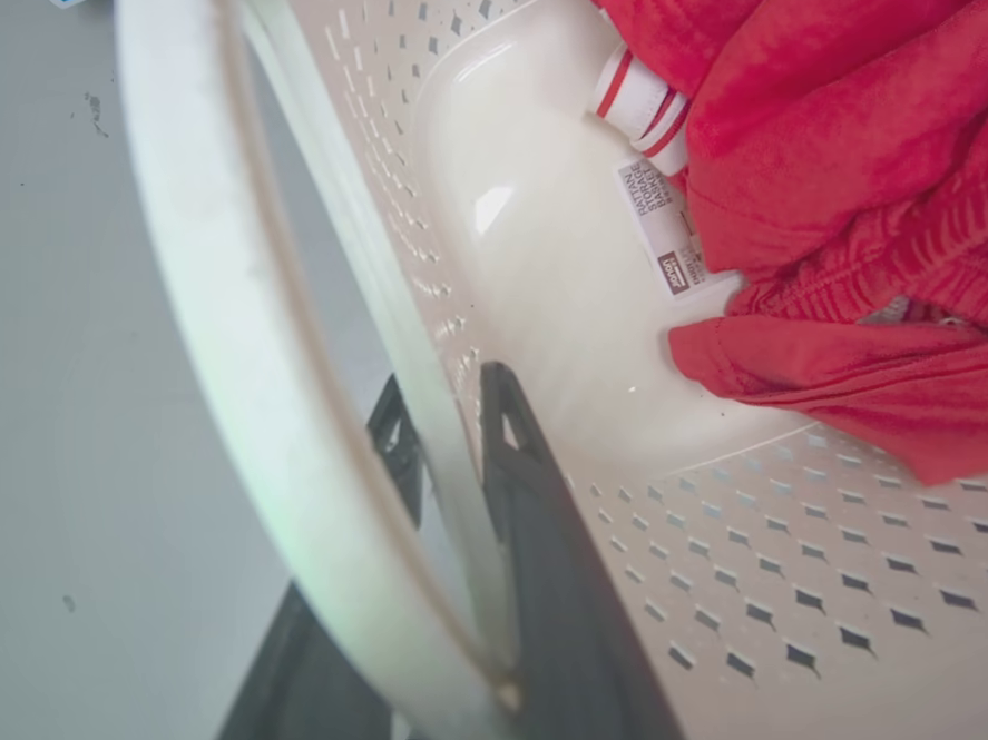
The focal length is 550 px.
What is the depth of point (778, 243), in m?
0.199
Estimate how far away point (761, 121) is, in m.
0.191
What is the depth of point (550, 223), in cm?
25.8
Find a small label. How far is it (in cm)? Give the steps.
Position in the image: (655, 201)
Edge pixels: (620, 163), (704, 289)
Apparent size = √((704 - 620)² + (289 - 163)²) = 151 px
Physical size ≈ 6.9 cm
Distance = focal length × physical size / apparent size = 550 × 6.9 / 151 = 25.1 cm
